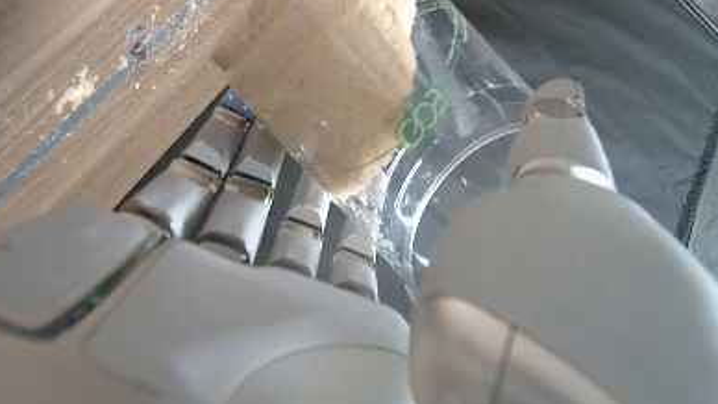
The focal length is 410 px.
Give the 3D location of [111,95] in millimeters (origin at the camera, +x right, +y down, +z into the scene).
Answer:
(-184, -74, 293)

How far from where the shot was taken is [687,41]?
0.983 metres

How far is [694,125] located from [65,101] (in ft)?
3.824

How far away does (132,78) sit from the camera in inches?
11.94

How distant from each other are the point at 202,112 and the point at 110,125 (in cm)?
23.8

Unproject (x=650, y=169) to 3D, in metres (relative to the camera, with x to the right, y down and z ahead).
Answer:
(0.600, -0.065, 0.876)

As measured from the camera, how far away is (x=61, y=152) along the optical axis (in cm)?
28.5

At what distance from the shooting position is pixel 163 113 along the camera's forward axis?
16.72 inches

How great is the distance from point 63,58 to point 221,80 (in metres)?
0.324

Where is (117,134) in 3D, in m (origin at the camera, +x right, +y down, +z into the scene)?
(-0.215, -0.056, 0.353)

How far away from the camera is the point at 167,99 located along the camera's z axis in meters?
0.402

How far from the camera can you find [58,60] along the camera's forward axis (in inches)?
8.29

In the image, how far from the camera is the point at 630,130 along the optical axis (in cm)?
87.2

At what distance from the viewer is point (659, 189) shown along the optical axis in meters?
0.877

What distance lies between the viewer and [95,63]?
244 millimetres

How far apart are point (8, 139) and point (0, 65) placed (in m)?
0.059
